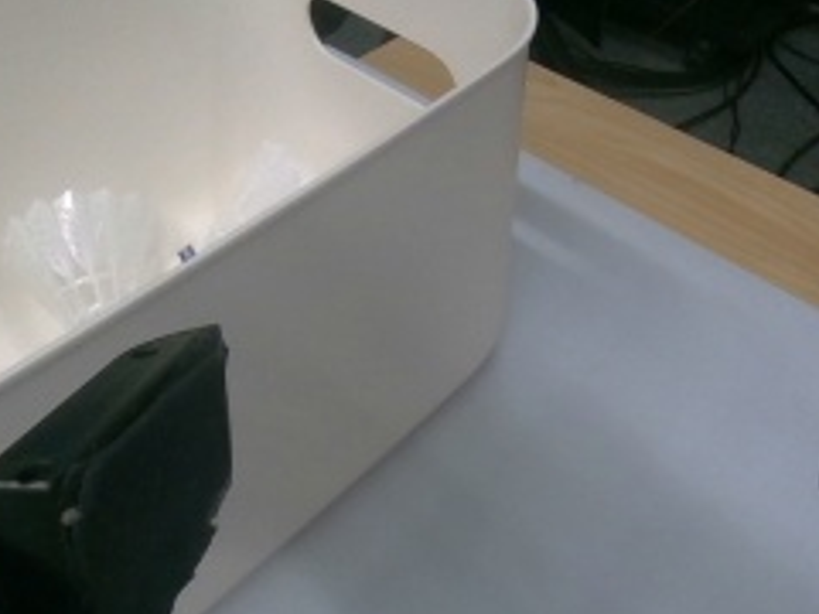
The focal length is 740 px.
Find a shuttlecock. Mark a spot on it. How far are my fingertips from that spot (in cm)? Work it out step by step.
Where the fingertips would meet: pixel (511, 373), depth: about 11.2 cm
Shuttlecock: pixel (83, 240), depth: about 28.6 cm
Forward = object depth - fingertip depth = 28.6 - 11.2 = 17.4 cm
Right of the fingertips: about -15.1 cm
Down from the fingertips: about -4.1 cm
Total distance = sqrt(forward^2 + right^2 + down^2) = sqrt(17.4^2 + (-15.1)^2 + (-4.1)^2) = 23.4 cm
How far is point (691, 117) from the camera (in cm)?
148.0
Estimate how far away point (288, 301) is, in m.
0.17
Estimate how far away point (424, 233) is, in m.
0.20
